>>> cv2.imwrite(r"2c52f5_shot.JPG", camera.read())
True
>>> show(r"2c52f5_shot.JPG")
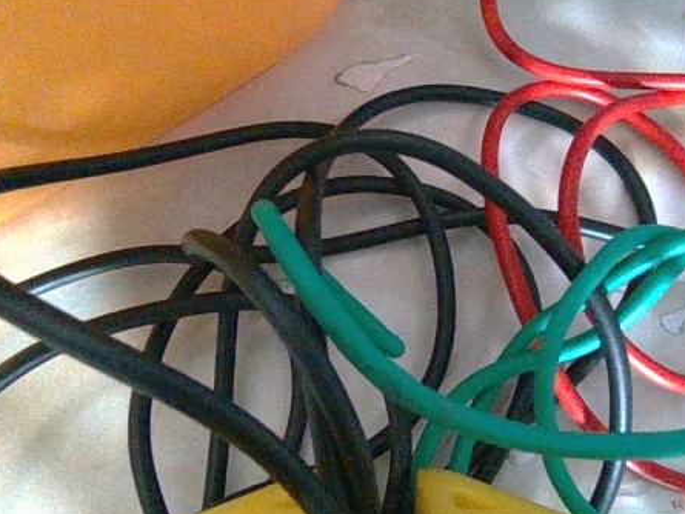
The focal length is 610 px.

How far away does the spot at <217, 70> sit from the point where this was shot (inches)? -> 4.5 inches.
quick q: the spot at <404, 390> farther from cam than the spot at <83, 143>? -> No.
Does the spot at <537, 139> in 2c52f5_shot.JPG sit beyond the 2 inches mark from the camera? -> Yes.
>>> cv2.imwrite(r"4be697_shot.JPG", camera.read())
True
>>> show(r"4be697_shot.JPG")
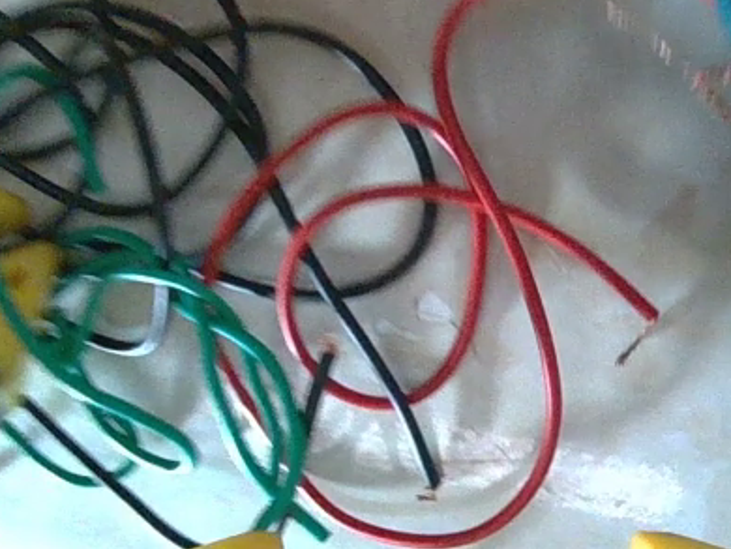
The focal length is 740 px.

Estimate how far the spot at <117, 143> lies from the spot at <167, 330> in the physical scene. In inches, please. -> 1.8 inches.
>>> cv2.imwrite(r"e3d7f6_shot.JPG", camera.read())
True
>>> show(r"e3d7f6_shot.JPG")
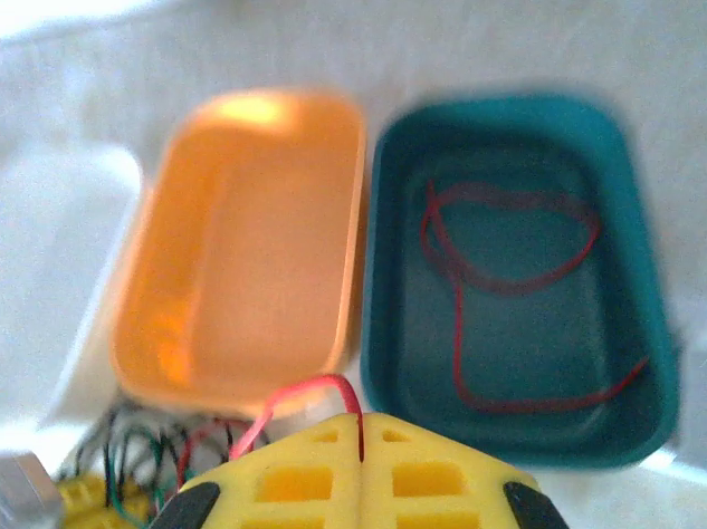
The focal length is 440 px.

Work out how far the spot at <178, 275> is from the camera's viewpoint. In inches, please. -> 13.8 inches.
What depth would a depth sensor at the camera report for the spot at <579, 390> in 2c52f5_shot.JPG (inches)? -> 4.1 inches.
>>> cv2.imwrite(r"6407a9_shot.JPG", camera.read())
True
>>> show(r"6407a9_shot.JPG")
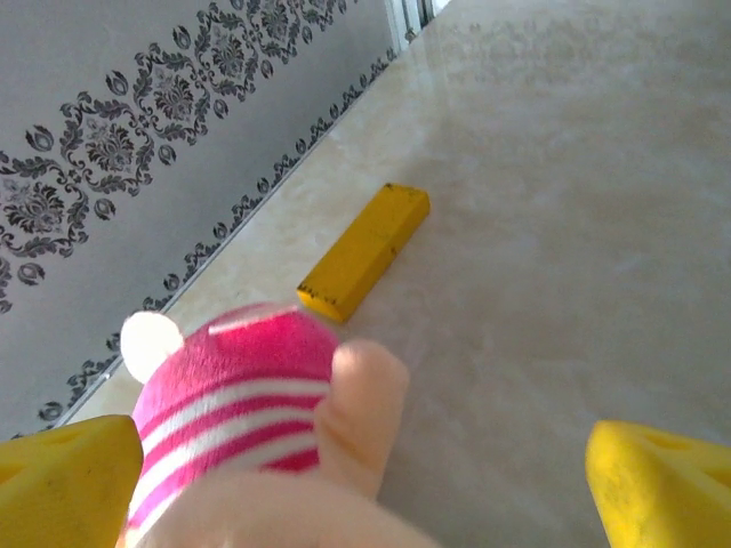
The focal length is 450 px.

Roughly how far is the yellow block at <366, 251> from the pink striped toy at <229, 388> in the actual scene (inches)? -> 4.8 inches.
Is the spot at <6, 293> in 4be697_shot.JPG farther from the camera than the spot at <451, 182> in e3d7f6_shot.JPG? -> No.
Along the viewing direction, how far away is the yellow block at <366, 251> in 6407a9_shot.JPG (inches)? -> 9.6 inches.
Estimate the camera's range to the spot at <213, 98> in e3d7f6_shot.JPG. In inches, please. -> 18.4 inches.
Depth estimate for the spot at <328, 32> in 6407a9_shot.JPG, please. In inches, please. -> 16.7 inches.
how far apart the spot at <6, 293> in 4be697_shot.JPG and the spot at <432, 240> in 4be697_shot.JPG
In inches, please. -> 3.4 inches.
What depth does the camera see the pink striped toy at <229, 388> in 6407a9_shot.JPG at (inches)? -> 5.6 inches.
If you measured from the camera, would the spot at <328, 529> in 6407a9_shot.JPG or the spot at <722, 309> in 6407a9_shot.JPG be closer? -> The spot at <328, 529> in 6407a9_shot.JPG.
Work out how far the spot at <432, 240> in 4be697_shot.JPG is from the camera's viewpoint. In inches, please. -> 6.4 inches.
